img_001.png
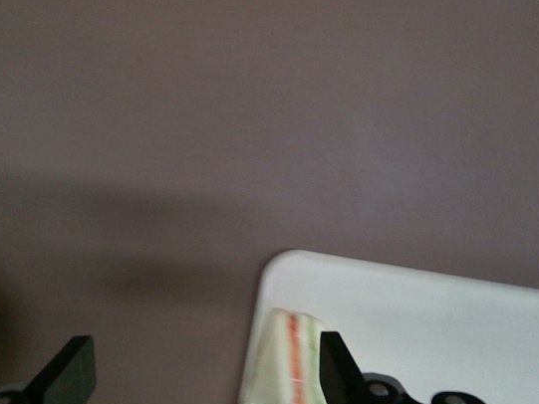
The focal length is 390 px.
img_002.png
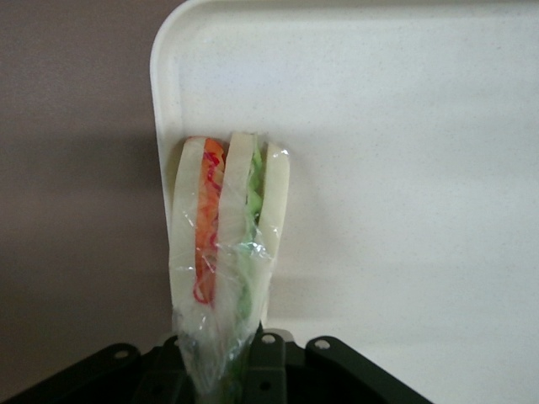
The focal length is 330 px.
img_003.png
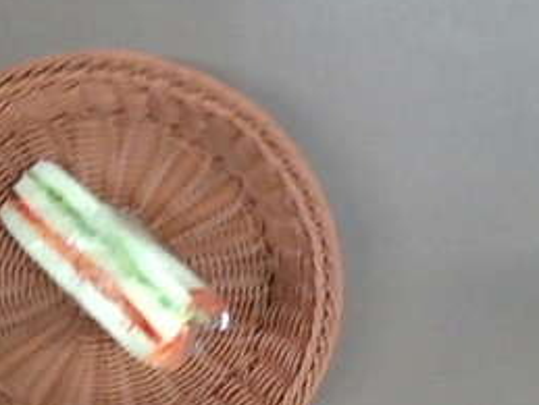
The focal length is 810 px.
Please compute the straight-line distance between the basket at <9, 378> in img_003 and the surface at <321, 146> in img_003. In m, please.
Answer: about 0.257 m
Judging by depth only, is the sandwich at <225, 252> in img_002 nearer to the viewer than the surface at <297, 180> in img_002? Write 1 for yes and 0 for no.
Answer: 1
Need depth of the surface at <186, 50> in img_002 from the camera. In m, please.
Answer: about 0.156 m
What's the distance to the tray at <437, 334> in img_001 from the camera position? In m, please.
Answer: about 0.359 m
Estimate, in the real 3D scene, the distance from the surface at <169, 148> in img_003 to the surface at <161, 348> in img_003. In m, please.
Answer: about 0.144 m
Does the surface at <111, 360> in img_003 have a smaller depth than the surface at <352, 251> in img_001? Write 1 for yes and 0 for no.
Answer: 0
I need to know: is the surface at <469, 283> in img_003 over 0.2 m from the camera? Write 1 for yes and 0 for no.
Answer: 1
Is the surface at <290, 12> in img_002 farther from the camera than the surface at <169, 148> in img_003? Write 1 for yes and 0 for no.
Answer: 0
